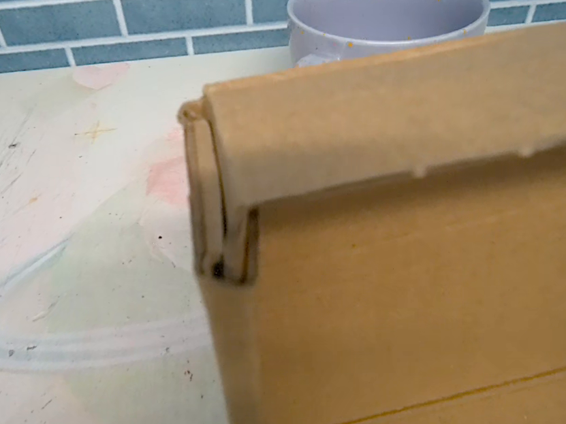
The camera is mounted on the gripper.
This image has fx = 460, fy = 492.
1. Can you tell how far point column 129, row 118 is from the camera? Answer in centimeters. No need to be exact. Don't use digits.
Thirty-five centimetres.
2. i need the depth for point column 437, row 414
Answer in centimeters. No need to be exact. Don't use digits.
Seventeen centimetres.
3. What is the distance between the camera and point column 182, row 5? Answer in centimeters. No need to be exact. Don't use digits.
Forty-four centimetres.
